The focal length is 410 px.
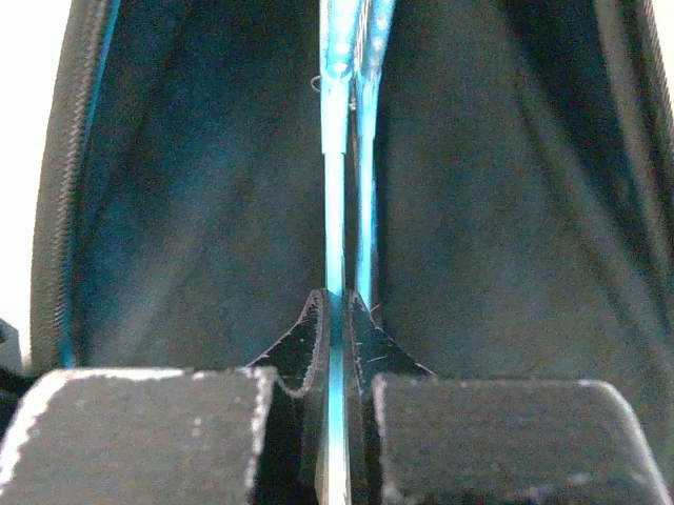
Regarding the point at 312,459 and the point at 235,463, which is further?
the point at 312,459

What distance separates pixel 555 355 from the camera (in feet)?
0.73

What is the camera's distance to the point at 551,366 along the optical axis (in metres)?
0.22

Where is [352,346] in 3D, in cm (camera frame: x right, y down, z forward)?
(0.3, 2.2, 9.4)

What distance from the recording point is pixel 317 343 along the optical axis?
3.78 inches

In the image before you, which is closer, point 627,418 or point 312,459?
point 627,418

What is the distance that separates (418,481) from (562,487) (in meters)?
0.01

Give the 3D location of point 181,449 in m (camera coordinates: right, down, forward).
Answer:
(-0.012, 0.015, 0.031)

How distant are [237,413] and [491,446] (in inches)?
0.77

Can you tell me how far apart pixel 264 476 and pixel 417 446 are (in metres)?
0.01

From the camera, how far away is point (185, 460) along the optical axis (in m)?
0.03

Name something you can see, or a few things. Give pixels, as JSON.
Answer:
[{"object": "racket", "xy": [334, 188]}]

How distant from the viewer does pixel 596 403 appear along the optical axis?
0.03 m

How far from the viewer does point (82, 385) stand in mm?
34

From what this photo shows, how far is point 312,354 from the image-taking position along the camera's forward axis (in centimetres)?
8.9

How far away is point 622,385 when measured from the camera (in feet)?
0.71

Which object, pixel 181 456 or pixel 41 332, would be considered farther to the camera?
pixel 41 332
